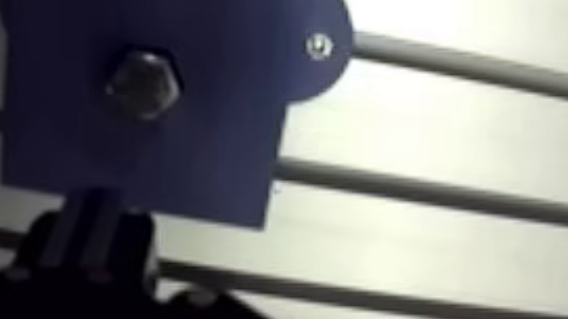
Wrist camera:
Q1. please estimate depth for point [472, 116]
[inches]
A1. 11.1 in

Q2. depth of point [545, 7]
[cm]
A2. 26.5 cm

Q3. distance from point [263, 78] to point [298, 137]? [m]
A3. 0.083 m

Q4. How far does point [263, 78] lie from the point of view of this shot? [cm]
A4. 20.2 cm

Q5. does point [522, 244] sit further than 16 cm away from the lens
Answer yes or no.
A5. yes

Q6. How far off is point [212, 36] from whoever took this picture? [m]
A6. 0.197 m

